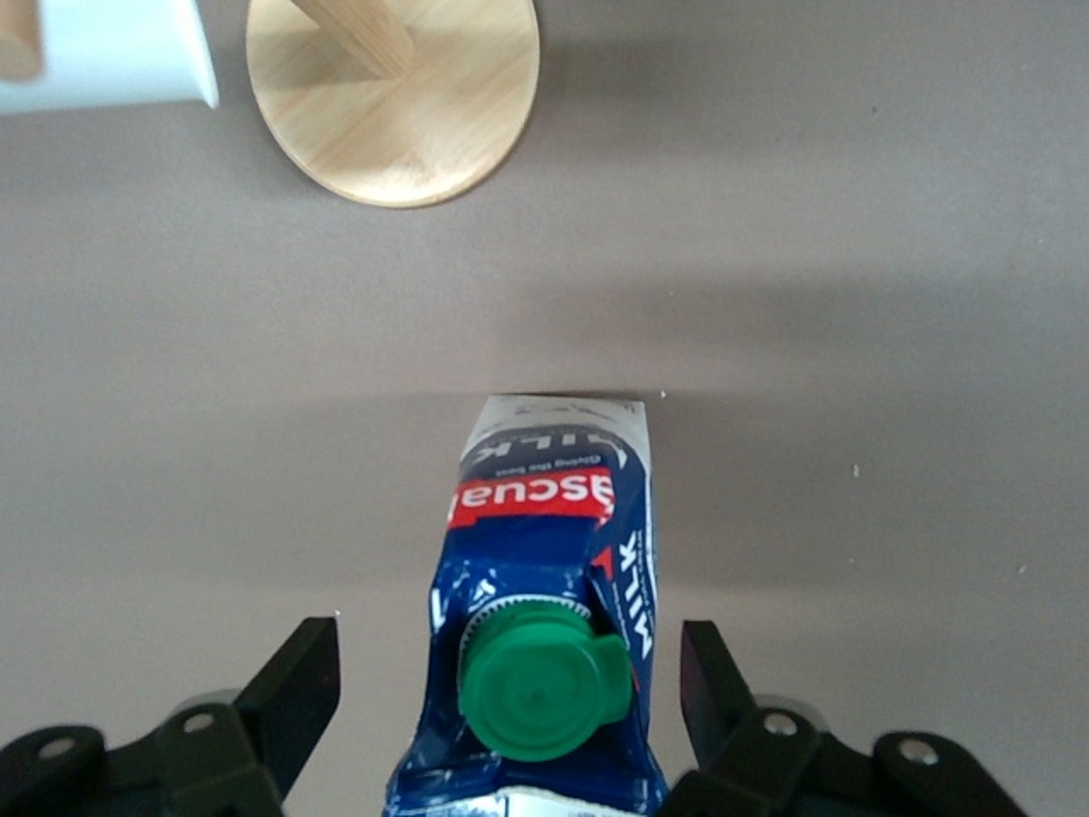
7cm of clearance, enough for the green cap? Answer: yes
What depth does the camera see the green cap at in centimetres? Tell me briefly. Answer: The distance from the camera to the green cap is 13.1cm.
